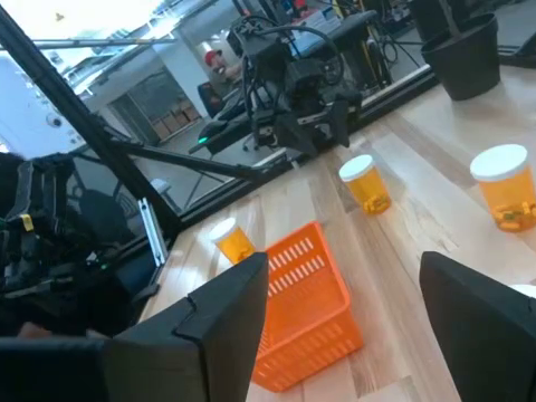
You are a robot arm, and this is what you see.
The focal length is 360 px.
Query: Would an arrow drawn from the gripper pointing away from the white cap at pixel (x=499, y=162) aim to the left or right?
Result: left
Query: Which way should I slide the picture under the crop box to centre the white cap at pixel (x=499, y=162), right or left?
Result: left
